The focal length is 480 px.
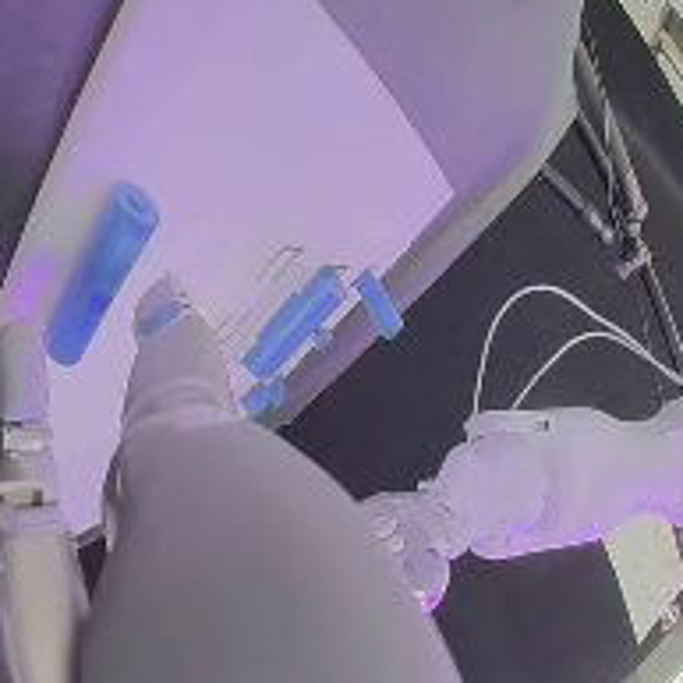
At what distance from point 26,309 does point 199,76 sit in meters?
0.07

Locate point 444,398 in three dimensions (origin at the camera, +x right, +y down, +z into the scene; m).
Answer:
(0.195, 0.079, 0.929)

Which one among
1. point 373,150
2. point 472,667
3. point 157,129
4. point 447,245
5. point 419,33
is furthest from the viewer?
point 472,667

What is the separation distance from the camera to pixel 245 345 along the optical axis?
23.8 cm

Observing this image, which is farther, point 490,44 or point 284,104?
point 490,44

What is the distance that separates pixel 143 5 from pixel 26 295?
7.1 centimetres

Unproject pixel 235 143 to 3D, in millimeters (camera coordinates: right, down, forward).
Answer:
(-28, -48, 140)

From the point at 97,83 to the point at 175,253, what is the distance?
7.4 centimetres

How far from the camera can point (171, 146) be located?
0.389 feet

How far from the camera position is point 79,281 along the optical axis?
0.11 metres

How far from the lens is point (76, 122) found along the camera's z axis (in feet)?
0.29

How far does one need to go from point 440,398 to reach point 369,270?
2.015 feet

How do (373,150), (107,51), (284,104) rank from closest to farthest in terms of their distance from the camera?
(107,51)
(284,104)
(373,150)

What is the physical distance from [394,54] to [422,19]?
1.6cm

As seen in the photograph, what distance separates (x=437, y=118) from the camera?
0.26m

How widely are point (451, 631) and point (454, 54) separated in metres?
1.10

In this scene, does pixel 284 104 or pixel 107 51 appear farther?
pixel 284 104

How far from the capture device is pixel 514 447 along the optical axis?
49.8 centimetres

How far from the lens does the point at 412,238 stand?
434 millimetres

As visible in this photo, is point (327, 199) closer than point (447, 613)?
Yes

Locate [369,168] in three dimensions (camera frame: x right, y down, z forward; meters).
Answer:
(0.016, -0.066, 0.235)

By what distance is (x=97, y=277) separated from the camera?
111 millimetres

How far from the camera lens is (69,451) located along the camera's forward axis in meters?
0.21
